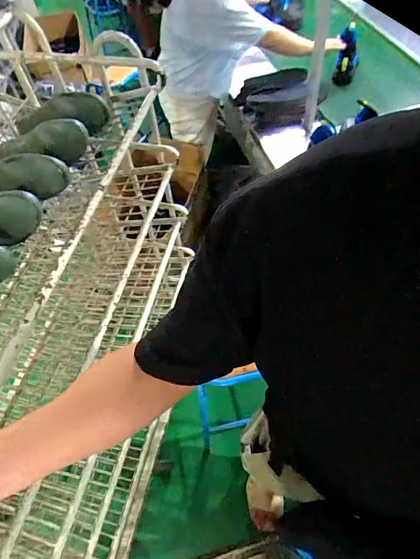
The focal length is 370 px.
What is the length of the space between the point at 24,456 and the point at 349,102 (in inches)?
63.94

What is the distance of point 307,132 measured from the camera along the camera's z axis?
4.474 ft

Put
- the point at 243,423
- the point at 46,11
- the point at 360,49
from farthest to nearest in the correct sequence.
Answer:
the point at 46,11, the point at 360,49, the point at 243,423

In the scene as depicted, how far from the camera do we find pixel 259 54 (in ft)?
4.664

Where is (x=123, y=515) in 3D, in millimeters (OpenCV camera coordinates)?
(-256, 697, 1098)

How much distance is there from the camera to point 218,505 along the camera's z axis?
53.24 inches

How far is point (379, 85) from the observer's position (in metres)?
1.517

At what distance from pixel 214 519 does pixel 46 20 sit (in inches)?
112.16

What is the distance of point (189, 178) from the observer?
6.154ft

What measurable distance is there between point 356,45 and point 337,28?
23.8cm

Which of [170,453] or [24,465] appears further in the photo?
[170,453]

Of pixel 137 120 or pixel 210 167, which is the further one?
pixel 210 167

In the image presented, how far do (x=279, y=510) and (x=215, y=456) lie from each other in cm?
29.7

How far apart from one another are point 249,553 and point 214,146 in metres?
1.687

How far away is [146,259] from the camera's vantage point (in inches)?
42.75

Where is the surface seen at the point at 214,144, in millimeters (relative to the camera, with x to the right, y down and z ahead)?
(24, -664, 1832)

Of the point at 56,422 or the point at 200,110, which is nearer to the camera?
the point at 56,422

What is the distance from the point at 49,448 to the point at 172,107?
1.484 m

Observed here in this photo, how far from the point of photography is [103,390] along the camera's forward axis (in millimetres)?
422

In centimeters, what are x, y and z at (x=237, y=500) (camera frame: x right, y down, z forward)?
(9.9, 80.3, 135.4)

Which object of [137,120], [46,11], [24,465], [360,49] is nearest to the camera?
[24,465]

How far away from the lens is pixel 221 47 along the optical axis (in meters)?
1.303

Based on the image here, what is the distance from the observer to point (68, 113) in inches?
29.41
